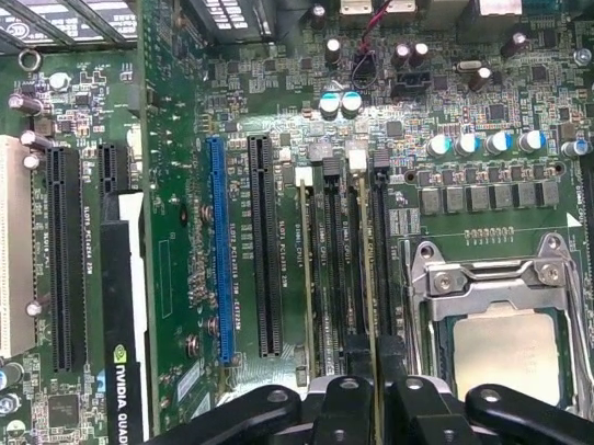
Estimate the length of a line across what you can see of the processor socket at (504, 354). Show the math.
Real size ~ 4.4 cm
Edge pixels: (454, 354), (558, 354)
Size in pixels = 558 - 454 = 104 px
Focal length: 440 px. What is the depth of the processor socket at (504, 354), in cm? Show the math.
Depth = focal length * real size / size in pixels = 440 * 4.4 / 104 = 18.6 cm
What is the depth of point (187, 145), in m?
0.145
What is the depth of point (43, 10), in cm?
18.6
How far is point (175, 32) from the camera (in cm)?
13.9
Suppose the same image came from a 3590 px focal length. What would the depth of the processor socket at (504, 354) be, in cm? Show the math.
Depth = focal length * real size / size in pixels = 3590 * 4.4 / 104 = 151.9 cm
